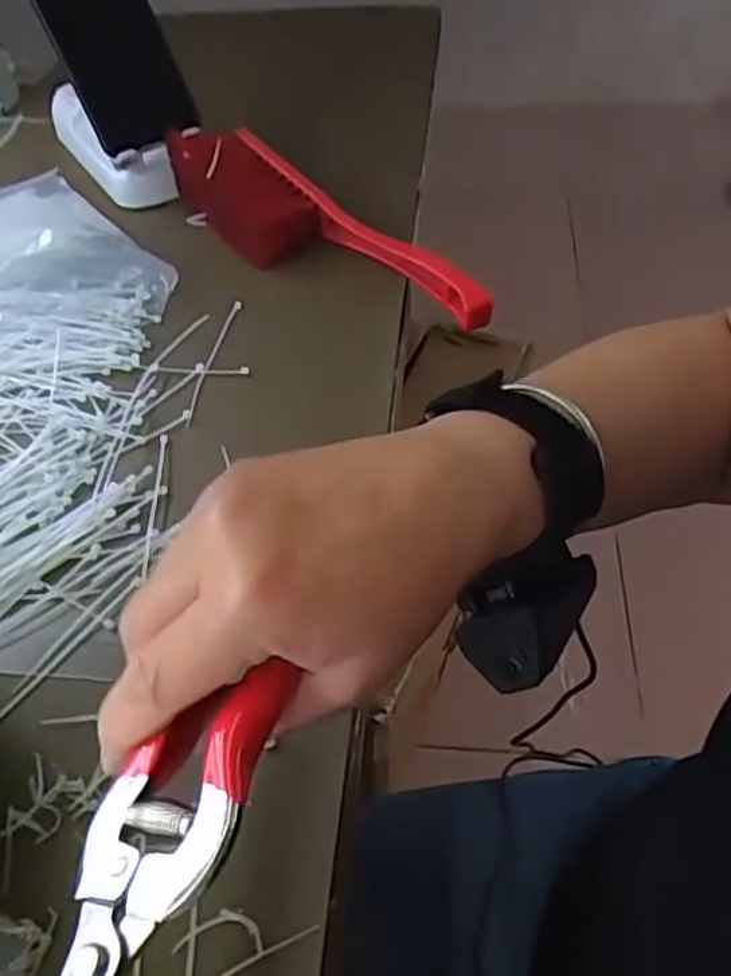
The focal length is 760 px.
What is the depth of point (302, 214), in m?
0.511
